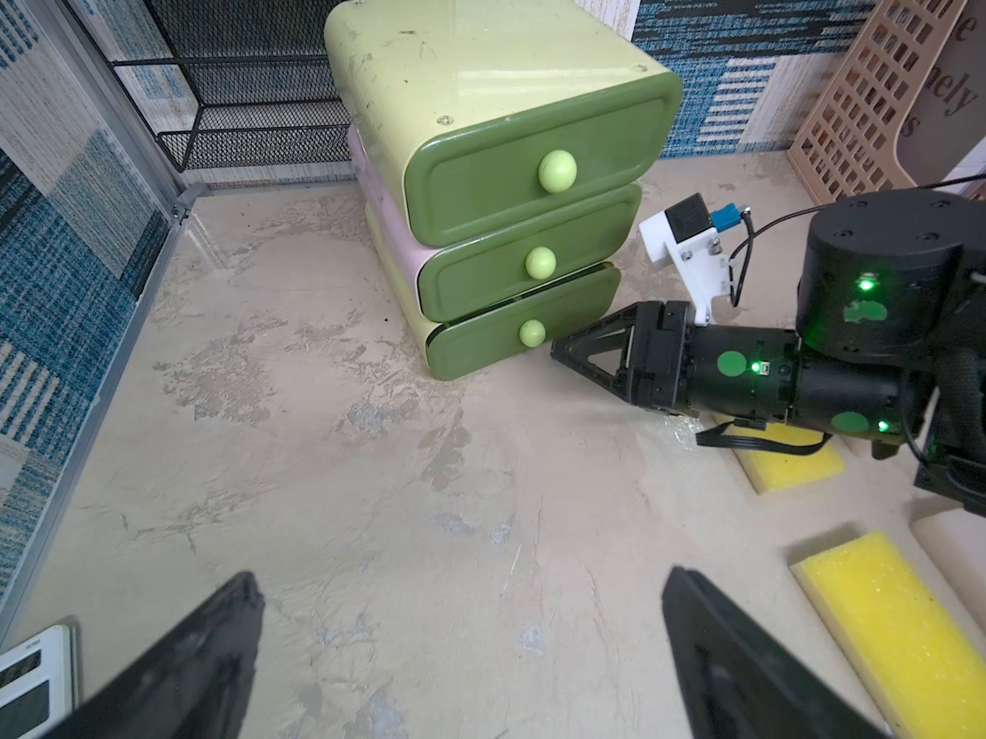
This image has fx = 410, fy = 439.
how far till the fingertips are even with the bottom drawer seen at (461, 345)
Answer:
0.271 meters
What lateral offset do the fingertips have to make up to be aligned with the bottom drawer seen at (461, 345)?
Answer:
left by 0.007 meters
